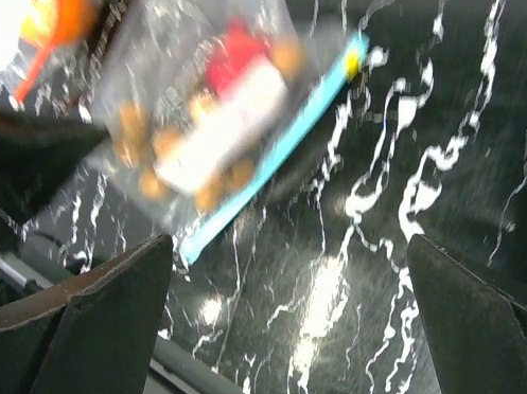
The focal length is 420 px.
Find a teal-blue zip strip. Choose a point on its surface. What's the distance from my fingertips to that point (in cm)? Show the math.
Where the fingertips would meet: pixel (288, 242), depth ≈ 14.9 cm
Teal-blue zip strip: pixel (323, 94), depth ≈ 31.3 cm
Ahead = object depth - fingertip depth = 31.3 - 14.9 = 16.4 cm
Right of the fingertips ≈ 2.5 cm
Down from the fingertips ≈ -9.0 cm
Straight-line distance = √(ahead² + right² + down²) = √(16.4² + 2.5² + (-9.0)²) = 18.9 cm
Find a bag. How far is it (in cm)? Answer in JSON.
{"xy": [179, 81], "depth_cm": 40.1}
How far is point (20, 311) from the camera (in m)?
0.080
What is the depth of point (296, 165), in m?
0.334
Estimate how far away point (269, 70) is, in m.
0.329
